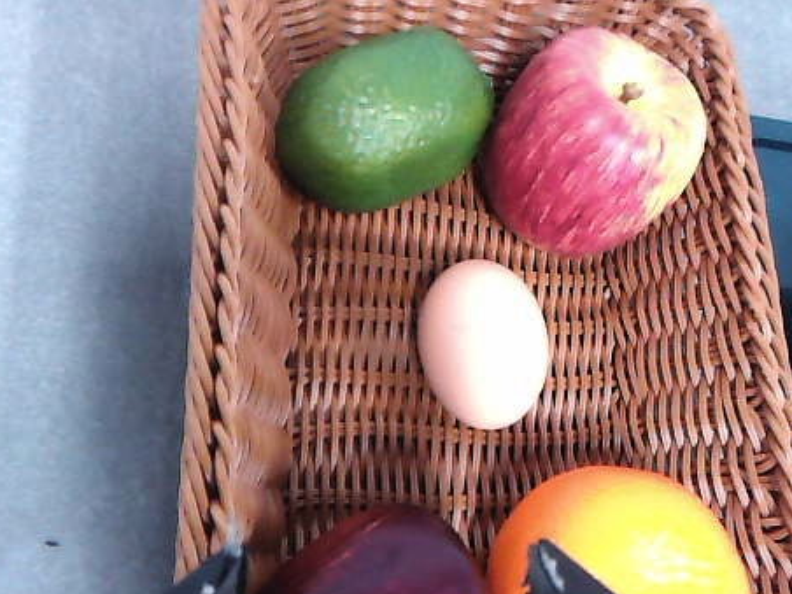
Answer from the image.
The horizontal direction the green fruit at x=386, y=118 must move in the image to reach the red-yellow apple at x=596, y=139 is right.
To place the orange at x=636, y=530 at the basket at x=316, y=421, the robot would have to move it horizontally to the left in the image.
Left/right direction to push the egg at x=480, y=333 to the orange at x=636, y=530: right.
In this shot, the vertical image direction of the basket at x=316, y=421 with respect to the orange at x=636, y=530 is up.
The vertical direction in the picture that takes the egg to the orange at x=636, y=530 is down.
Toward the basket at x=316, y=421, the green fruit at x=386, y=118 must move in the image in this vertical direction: down.
